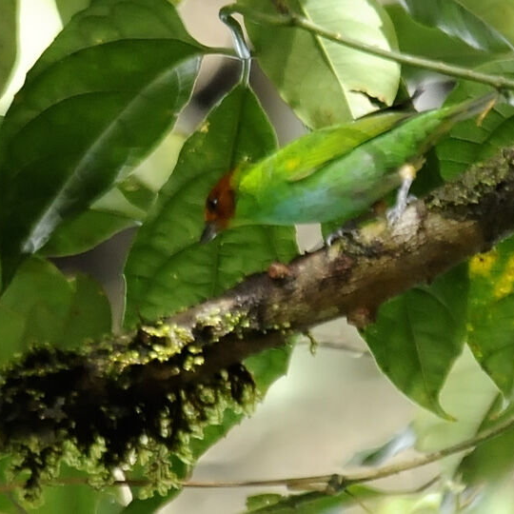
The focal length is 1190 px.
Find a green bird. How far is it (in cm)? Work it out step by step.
Position in the image: (335, 170)
Edge pixels: (207, 219), (495, 99)
Size in the image = sqrt((495 - 207)^2 + (219 - 99)^2) = 312 px
Physical size ≈ 12.6 cm
Distance = focal length * physical size / size in the image = 1190 * 12.6 / 312 = 48.1 cm
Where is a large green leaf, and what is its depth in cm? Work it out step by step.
Position in the image: (215, 261)
Edge pixels: (166, 501), (238, 86)
Size in the image = sqrt((238 - 166)^2 + (501 - 86)^2) = 421 px
Physical size ≈ 16.7 cm
Distance = focal length * physical size / size in the image = 1190 * 16.7 / 421 = 47.2 cm
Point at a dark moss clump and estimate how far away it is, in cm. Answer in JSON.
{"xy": [94, 409], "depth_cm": 42.9}
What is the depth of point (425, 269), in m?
0.414
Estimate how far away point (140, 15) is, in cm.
45.1
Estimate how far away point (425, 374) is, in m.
0.456
